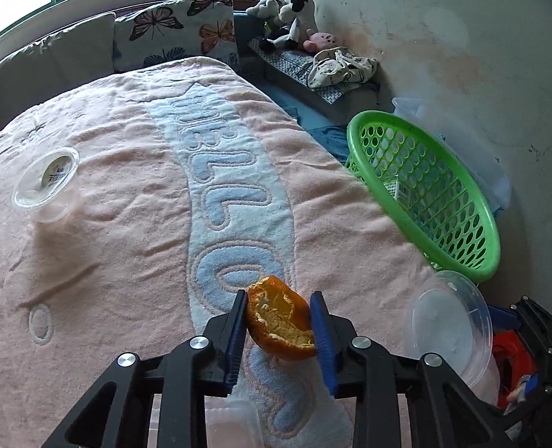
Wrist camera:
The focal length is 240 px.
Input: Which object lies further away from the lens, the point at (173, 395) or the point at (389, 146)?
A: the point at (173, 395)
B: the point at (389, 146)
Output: B
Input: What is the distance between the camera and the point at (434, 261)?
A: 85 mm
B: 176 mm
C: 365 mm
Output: B
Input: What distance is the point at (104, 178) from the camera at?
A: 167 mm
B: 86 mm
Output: A
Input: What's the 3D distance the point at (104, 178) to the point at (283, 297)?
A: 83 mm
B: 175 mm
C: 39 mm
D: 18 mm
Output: B
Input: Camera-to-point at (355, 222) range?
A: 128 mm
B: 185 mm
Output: B
